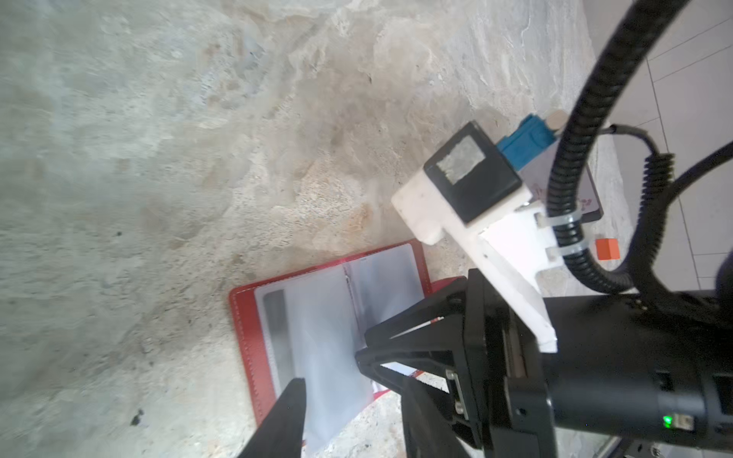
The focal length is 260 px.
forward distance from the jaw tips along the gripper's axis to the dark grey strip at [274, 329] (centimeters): 6.7
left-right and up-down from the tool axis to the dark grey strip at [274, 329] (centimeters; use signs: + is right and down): [-5.1, 3.6]
